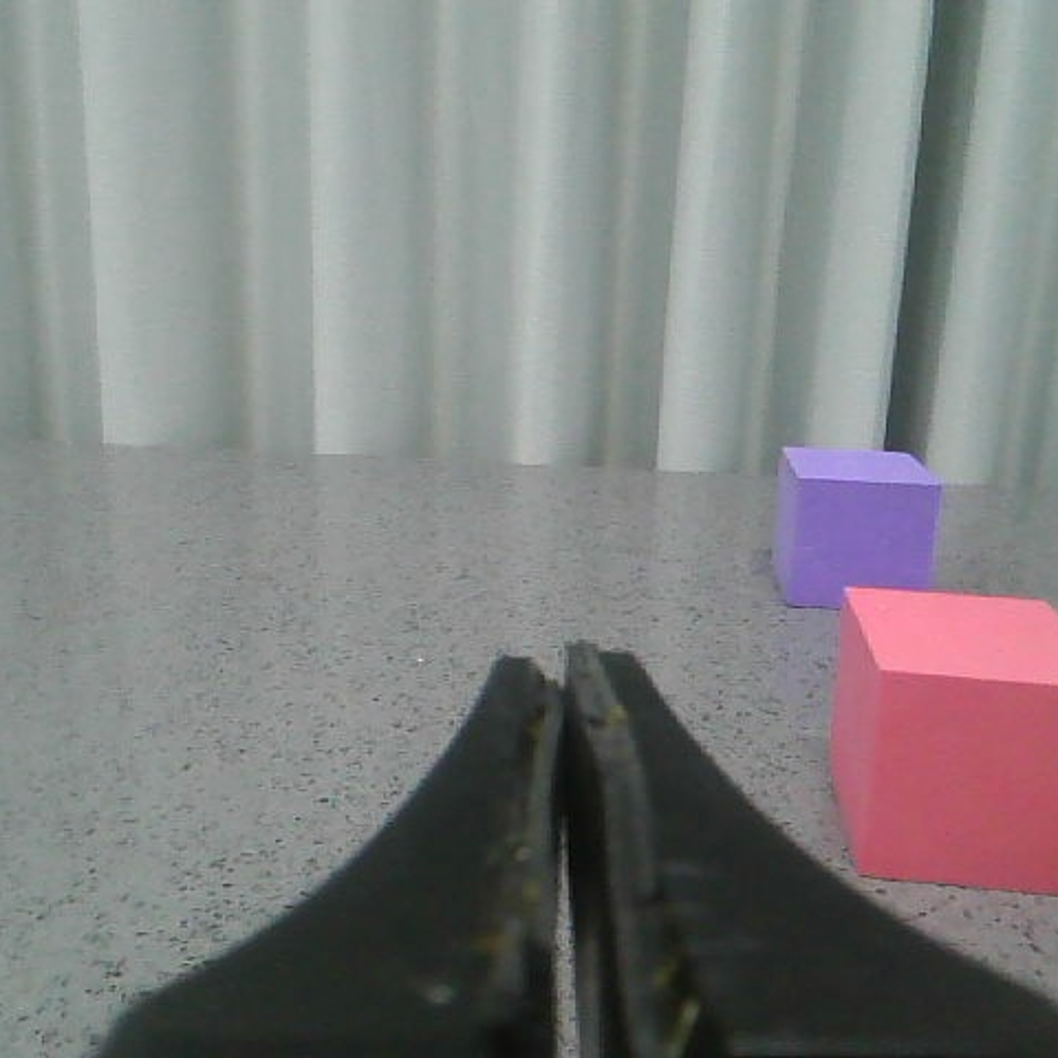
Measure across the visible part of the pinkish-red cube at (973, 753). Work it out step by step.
Actual size ≈ 8.1 cm
Edge pixels: (963, 883), (987, 598)
Size in pixels = √((987 − 963)² + (883 − 598)²) = 286 px
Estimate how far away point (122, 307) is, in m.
0.703
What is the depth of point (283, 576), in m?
0.500
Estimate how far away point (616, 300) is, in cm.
71.9
